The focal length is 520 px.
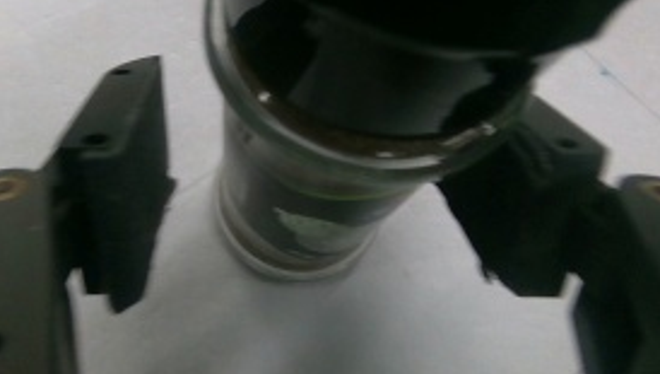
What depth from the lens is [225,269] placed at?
127 mm

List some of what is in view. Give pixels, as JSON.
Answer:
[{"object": "jar", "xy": [362, 85]}]

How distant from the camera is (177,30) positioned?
14.7 centimetres

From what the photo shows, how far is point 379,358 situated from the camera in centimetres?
12.7

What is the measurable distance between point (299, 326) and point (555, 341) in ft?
0.20

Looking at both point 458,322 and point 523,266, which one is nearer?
point 523,266

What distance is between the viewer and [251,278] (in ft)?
0.42

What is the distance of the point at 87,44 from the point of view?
140 millimetres

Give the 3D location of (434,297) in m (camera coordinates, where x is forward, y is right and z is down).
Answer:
(0.134, 0.025, 0.027)

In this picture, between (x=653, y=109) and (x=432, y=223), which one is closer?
(x=432, y=223)

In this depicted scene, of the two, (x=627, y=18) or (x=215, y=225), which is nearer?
(x=215, y=225)

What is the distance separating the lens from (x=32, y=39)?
0.450 feet

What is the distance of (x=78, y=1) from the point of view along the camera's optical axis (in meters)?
0.14

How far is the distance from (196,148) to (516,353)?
0.09 metres

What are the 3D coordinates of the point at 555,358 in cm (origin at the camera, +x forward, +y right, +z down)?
(13.5, 5.3, 4.1)

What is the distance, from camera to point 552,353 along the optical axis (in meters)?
0.14

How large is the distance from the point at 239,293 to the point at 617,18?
14.9 centimetres

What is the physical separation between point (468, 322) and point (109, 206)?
9.5 cm
